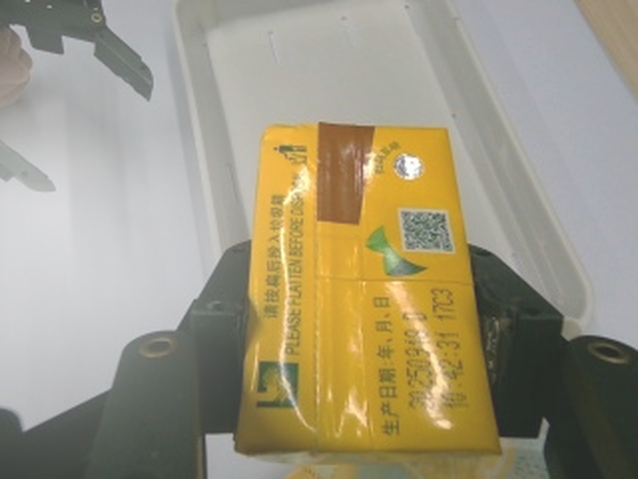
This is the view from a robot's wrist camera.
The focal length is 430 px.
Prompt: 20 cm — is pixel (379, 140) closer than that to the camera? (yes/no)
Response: yes

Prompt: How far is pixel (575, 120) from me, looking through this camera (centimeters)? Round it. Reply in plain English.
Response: I'd estimate 33 cm.

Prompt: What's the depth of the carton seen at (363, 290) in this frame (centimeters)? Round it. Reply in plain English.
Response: About 8 cm.

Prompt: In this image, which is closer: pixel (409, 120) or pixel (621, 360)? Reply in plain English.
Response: That's pixel (621, 360).

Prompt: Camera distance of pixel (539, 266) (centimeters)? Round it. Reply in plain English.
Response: It's 27 cm away.

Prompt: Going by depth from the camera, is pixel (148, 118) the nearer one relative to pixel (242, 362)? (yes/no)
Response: no

